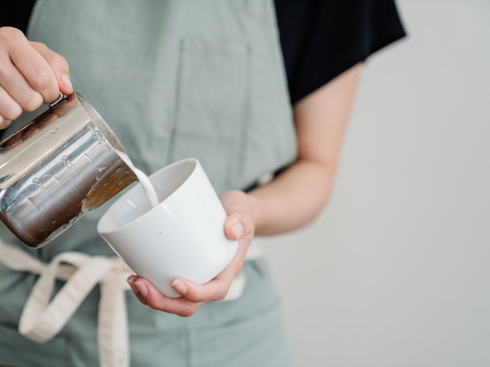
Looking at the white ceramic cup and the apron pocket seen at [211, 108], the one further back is the apron pocket.
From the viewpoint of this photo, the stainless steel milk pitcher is 44.6 cm away.
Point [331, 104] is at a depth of 69.5 cm.
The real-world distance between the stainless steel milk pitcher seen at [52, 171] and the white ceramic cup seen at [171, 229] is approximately 8.7 cm.
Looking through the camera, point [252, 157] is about 65.0 cm away.
